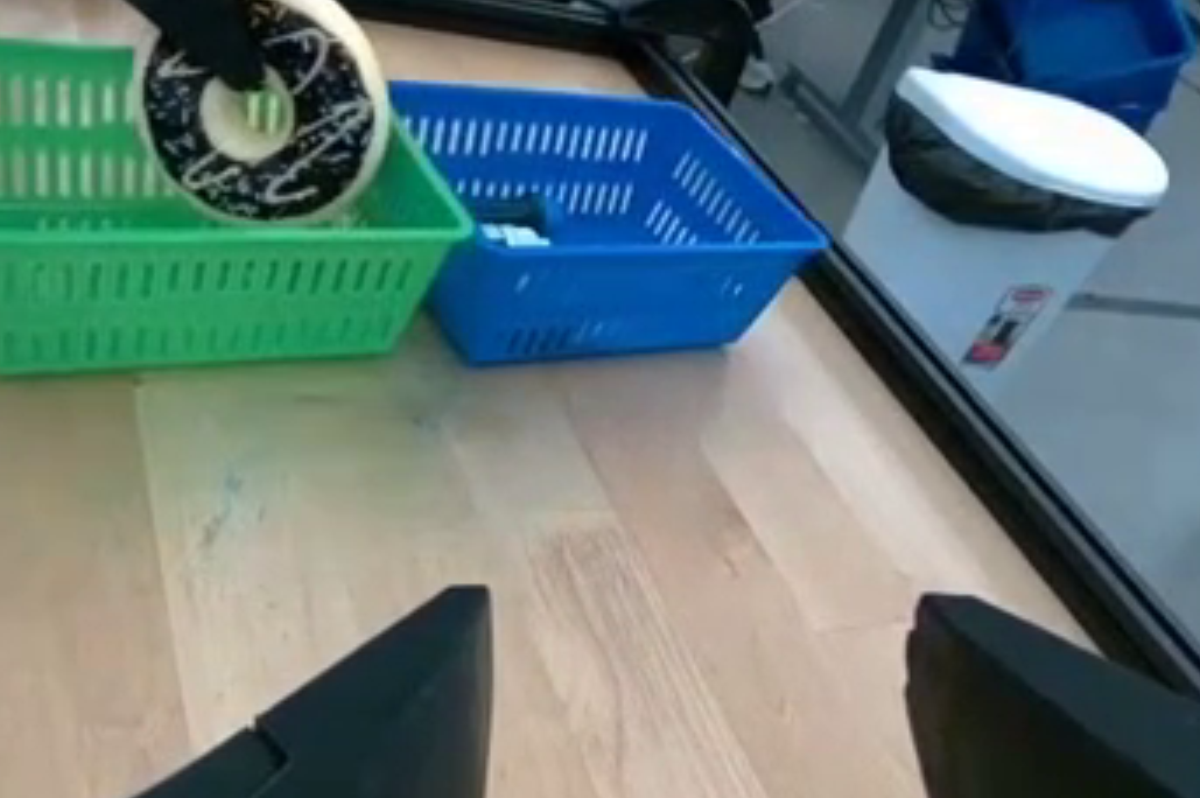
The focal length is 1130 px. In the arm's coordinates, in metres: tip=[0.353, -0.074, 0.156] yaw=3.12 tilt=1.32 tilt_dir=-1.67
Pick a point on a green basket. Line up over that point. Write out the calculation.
Green basket: at (162, 253)
Spot straight below the gripper: below the picture
Gap right in the picture ~ -0.106 m
Gap up in the picture ~ 0.205 m
Picture right, in the arm's axes = (cos(yaw), sin(yaw)) = (cos(3.12), sin(3.12)) = (-1.000, 0.022)
Picture up, in the arm's axes = (-sin(yaw), cos(yaw)) = (-0.022, -1.000)
Move = gap right * picture right + gap up * picture up = -0.106 * (-1.000, 0.022) + 0.205 * (-0.022, -1.000) = (0.101, -0.207) m
New position = tip + move = (0.353, -0.074) + (0.101, -0.207) = (0.454, -0.281) m
Length of the move = sqrt(0.101**2 + (-0.207)**2) = 0.230 m
Lined up to begin with (within 0.02 m)? 0.230 >= 0.02, so no
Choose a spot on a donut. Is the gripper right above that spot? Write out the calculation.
Donut: at (260, 103)
Spot straight below the gripper: below the picture
Gap right in the picture ~ -0.099 m
Gap up in the picture ~ 0.276 m
Picture right, in the arm's axes = (cos(yaw), sin(yaw)) = (cos(3.12), sin(3.12)) = (-1.000, 0.022)
Picture up, in the arm's axes = (-sin(yaw), cos(yaw)) = (-0.022, -1.000)
Move = gap right * picture right + gap up * picture up = -0.099 * (-1.000, 0.022) + 0.276 * (-0.022, -1.000) = (0.093, -0.278) m
New position = tip + move = (0.353, -0.074) + (0.093, -0.278) = (0.446, -0.352) m
Length of the move = sqrt(0.093**2 + (-0.278)**2) = 0.293 m
Lined up (within 0.02 m)? 0.293 >= 0.02, so no
